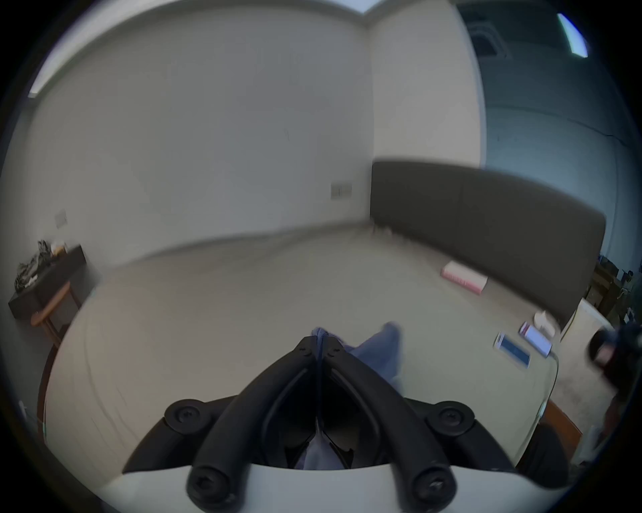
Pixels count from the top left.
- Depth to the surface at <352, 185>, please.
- Around 132.0 centimeters
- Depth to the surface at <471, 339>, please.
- Around 40.0 centimeters
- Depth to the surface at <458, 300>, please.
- Around 56.0 centimeters
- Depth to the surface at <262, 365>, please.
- Around 37.0 centimeters
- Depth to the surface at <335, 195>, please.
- Around 130.4 centimeters
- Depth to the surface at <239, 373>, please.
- Around 34.4 centimeters
